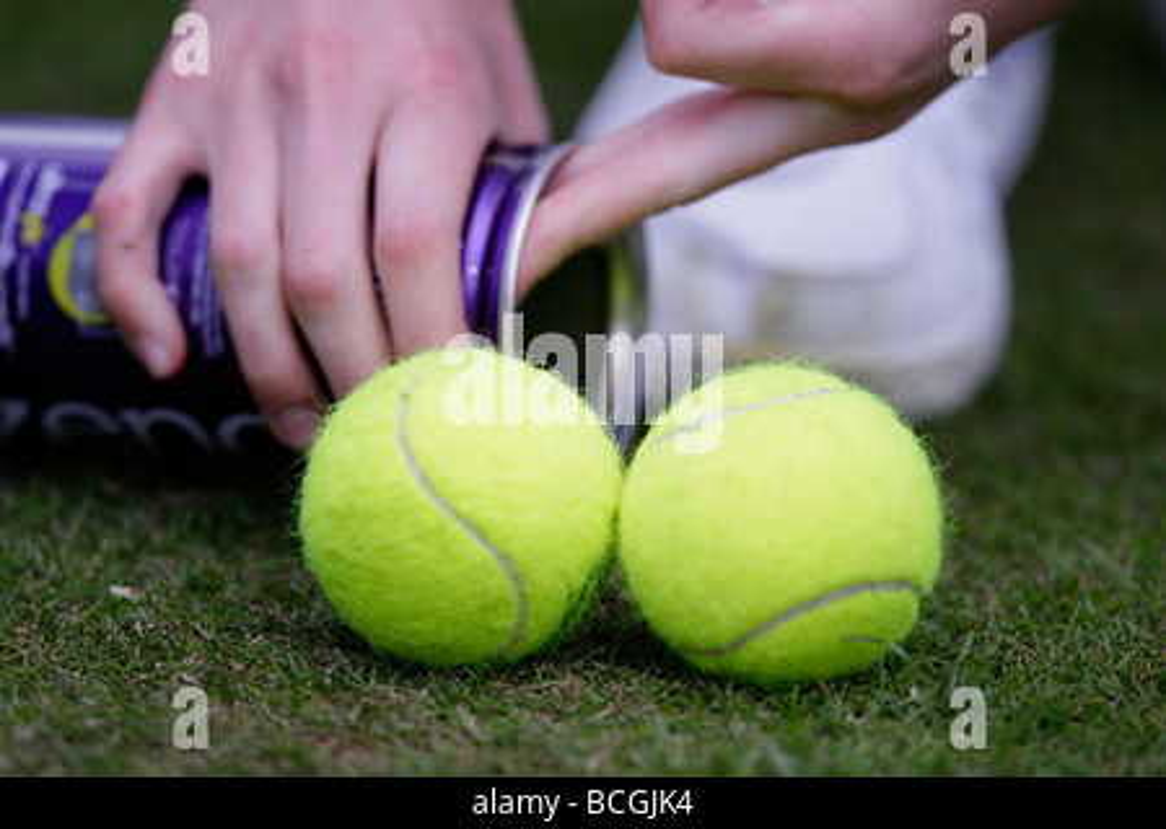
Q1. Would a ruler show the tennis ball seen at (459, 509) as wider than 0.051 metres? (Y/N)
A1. Y.

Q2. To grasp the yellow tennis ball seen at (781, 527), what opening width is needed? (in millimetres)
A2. My estimate is 66 millimetres.

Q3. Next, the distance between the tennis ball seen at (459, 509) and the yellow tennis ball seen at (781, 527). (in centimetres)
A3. Just about 6.6 centimetres.

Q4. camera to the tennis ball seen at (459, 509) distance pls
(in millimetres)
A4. 417 millimetres, roughly.

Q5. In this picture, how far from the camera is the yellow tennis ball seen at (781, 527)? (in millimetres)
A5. Roughly 411 millimetres.

